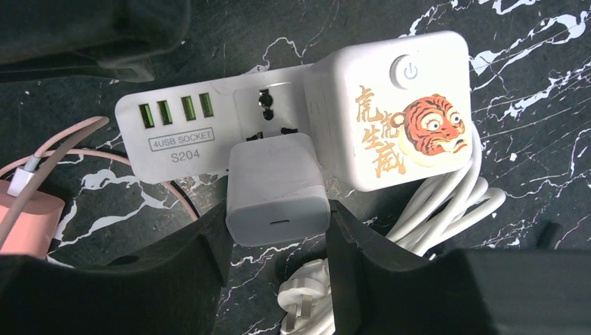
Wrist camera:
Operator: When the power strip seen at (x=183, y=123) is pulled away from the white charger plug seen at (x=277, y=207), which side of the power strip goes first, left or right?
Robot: Left.
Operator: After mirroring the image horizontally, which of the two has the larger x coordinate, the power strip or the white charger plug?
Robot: The power strip.
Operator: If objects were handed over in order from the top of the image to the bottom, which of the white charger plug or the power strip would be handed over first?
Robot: The power strip.
